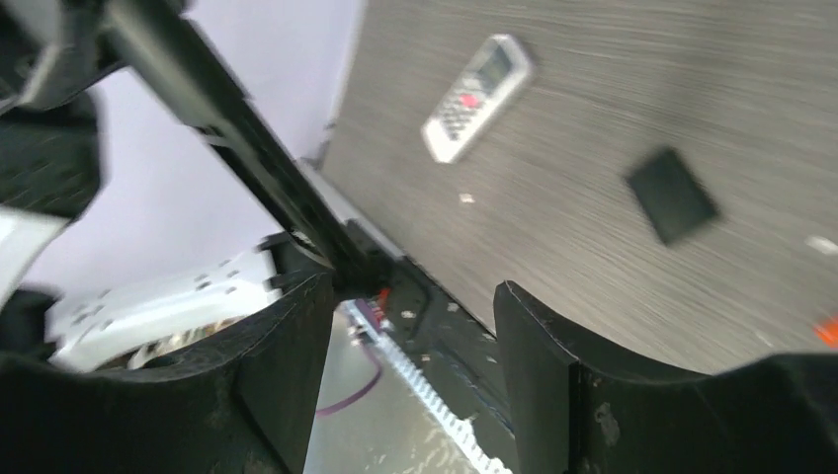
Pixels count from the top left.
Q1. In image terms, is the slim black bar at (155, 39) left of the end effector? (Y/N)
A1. Y

